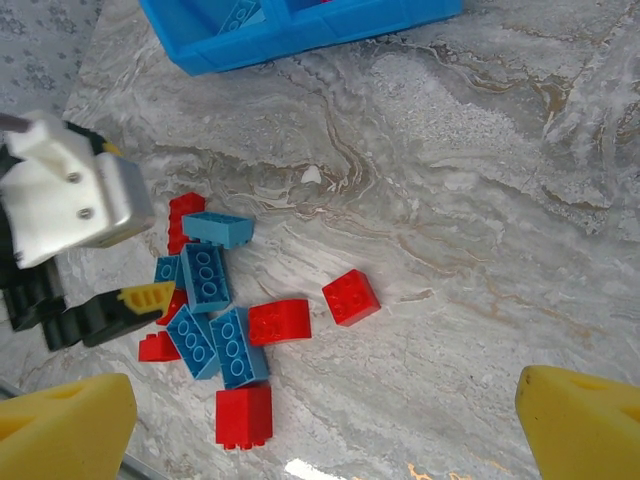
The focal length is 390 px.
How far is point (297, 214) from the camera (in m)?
0.356
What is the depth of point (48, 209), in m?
0.194
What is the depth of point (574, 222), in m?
0.248
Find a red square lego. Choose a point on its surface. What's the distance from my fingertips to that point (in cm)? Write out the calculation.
Where the fingertips would meet: pixel (325, 388), depth ≈ 9.3 cm
Red square lego: pixel (243, 409), depth ≈ 29.2 cm
Ahead = object depth - fingertip depth = 29.2 - 9.3 = 19.9 cm
Right of the fingertips ≈ -6.0 cm
Down from the fingertips ≈ 9.2 cm
Total distance = √(ahead² + right² + down²) = √(19.9² + (-6.0)² + 9.2²) = 22.7 cm
